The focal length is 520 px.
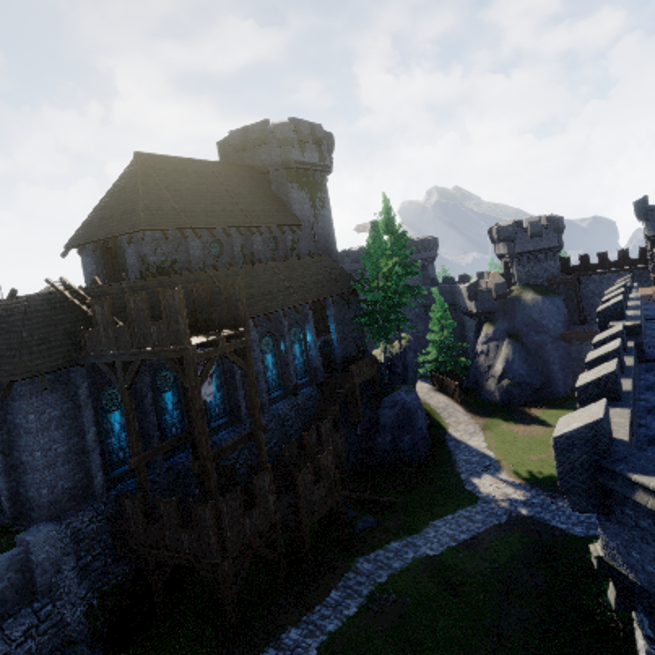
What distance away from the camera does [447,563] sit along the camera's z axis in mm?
26591

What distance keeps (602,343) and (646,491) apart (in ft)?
36.3

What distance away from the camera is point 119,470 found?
1008 inches

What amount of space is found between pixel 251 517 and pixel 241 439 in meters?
2.99

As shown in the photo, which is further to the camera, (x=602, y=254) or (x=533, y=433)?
(x=602, y=254)

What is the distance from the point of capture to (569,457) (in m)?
12.1

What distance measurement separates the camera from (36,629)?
69.2ft

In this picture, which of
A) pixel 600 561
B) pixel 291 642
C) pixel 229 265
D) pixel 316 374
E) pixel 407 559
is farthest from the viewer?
pixel 316 374

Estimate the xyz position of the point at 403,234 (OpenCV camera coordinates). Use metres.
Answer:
(6.85, -8.33, 44.82)

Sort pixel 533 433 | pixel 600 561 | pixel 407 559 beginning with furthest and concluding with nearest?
pixel 533 433 → pixel 407 559 → pixel 600 561

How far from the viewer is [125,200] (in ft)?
106

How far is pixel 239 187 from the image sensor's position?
39.7m

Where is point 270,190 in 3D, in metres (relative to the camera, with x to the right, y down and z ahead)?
(-4.56, -11.45, 42.60)

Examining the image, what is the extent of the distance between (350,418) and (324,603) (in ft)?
55.1

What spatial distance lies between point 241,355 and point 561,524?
2049cm

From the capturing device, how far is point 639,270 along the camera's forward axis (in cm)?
5059

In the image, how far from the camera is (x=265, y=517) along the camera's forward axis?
2282 cm

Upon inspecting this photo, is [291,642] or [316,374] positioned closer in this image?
[291,642]

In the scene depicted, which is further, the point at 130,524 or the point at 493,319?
the point at 493,319

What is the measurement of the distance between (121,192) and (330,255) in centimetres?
1912

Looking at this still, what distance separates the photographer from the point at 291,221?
41.6 m

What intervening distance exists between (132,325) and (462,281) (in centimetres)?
5615

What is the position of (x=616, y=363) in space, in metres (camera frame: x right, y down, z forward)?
(8.95, 1.07, 15.41)
